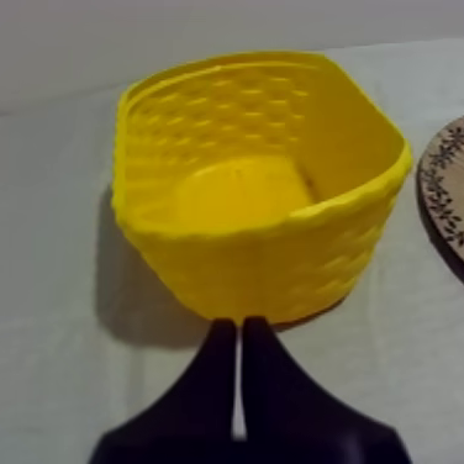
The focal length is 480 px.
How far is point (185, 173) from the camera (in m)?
0.464
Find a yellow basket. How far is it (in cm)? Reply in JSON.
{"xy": [262, 154], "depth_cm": 47.7}
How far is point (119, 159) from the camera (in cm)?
31.5
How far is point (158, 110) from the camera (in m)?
0.421
